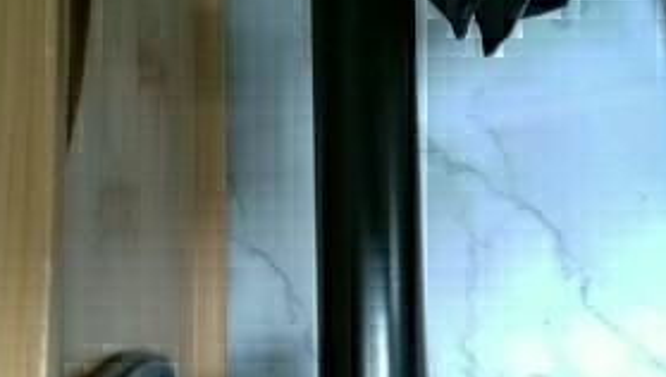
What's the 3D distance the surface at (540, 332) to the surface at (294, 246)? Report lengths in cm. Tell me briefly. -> Around 7.7 cm, point to point.
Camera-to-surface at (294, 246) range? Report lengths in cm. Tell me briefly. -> Around 22.3 cm.
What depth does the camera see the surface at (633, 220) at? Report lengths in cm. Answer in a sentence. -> It's about 21.9 cm away.
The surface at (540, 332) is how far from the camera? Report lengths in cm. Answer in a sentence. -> It's about 21.8 cm away.
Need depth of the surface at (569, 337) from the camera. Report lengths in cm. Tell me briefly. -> Looks like 21.7 cm.
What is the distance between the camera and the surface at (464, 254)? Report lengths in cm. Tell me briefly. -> Estimated at 22.1 cm.
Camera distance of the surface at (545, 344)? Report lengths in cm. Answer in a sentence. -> The surface at (545, 344) sits about 21.7 cm away.
